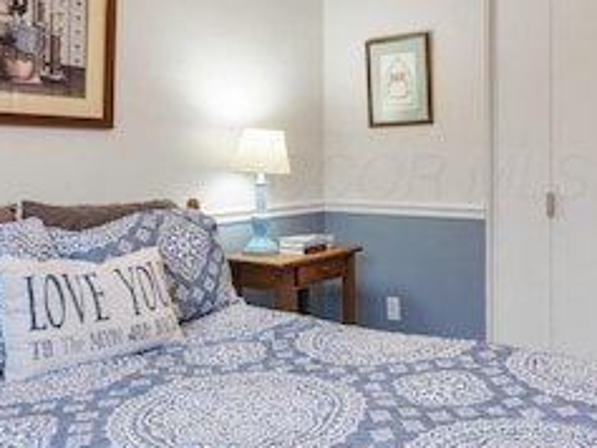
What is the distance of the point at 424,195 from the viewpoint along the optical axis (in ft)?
11.0

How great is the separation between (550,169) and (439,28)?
35.3 inches

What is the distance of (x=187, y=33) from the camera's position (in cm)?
294

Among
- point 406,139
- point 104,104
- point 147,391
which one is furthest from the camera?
point 406,139

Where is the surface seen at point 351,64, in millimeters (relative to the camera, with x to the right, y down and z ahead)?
(304, -857, 3543)

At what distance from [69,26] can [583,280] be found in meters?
2.32

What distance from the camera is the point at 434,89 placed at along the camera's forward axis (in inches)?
128

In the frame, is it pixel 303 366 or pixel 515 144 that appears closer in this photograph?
pixel 303 366

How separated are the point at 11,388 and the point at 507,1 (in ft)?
8.34

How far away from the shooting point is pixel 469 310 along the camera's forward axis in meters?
3.25

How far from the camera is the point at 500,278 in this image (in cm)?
317

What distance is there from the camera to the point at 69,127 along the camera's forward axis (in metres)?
2.58

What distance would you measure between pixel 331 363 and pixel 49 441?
0.66 m

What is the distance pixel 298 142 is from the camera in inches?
139

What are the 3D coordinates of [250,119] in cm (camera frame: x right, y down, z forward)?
(-20, -50, 325)

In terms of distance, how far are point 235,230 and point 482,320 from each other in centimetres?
125

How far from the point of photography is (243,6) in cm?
316

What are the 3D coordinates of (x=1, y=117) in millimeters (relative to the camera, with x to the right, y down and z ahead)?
(-927, -358, 2393)

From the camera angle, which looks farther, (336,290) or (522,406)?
(336,290)

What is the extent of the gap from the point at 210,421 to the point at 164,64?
1819mm

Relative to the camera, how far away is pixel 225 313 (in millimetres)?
2337

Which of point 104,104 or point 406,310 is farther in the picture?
point 406,310

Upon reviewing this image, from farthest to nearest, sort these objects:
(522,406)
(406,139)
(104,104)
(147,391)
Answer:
(406,139), (104,104), (147,391), (522,406)
